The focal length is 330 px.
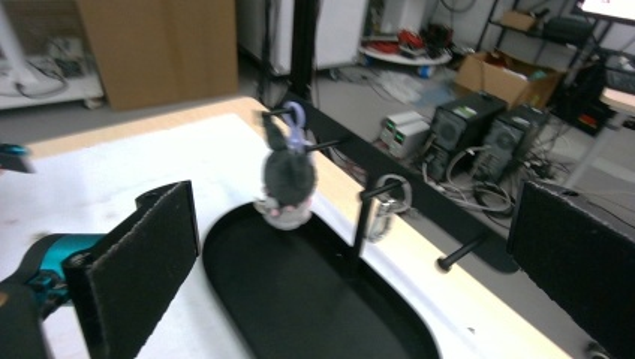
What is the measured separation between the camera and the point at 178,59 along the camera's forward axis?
1.85 meters

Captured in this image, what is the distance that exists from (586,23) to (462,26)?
0.95 meters

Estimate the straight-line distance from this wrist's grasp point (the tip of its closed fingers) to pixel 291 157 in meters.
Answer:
0.23

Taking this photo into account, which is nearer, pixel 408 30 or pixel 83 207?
pixel 83 207

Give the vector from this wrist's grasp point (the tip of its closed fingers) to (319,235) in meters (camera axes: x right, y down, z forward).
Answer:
(-0.006, 0.066, 0.306)

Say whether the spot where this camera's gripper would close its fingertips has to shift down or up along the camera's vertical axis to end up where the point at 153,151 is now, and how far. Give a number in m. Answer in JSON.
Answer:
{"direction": "up", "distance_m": 0.051}

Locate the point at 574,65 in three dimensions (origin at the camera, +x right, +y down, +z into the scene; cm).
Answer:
(172.1, -76.5, 216.5)

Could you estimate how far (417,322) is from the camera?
327mm

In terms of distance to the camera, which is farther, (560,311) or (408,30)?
(408,30)

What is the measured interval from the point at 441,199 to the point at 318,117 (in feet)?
0.43

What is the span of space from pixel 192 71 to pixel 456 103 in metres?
1.48

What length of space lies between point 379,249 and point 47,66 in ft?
7.42

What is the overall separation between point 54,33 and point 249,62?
116.9 centimetres

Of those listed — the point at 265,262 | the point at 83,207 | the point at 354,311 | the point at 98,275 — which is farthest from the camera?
the point at 83,207

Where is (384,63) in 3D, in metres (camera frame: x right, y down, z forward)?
(0.583, -1.012, 2.847)

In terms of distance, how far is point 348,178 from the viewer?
562 mm

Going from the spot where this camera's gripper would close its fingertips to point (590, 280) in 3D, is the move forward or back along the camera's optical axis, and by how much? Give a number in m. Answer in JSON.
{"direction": "back", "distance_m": 0.043}

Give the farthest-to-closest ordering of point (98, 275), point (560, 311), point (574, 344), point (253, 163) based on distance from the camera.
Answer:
point (560, 311) → point (574, 344) → point (253, 163) → point (98, 275)

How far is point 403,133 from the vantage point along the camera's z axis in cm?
163.3

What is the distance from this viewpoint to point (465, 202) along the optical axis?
150.3 cm

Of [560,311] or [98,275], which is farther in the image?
[560,311]

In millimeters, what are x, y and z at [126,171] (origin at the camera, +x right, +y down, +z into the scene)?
(-288, -12, 489)

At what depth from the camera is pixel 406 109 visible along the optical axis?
2199 mm

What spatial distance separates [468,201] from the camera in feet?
4.97

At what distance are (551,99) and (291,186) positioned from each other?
2610 millimetres

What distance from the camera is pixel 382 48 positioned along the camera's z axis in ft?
8.47

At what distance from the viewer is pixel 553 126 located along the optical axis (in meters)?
2.16
